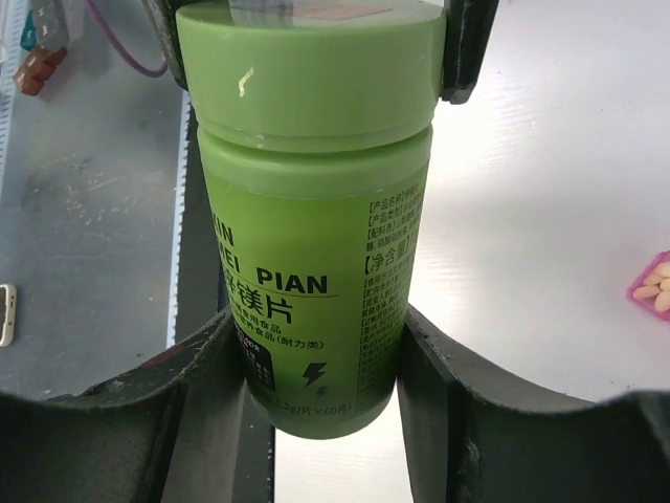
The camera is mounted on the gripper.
pixel (286, 215) range from camera: 7.5cm
pixel (308, 454) distance from viewpoint: 35.0cm
pixel (260, 48) camera distance: 6.0cm
closest between pixel (377, 222) and pixel (621, 60): Pixel (377, 222)
measured depth of pixel (275, 485): 35.7cm
distance camera to pixel (452, 379): 8.1cm
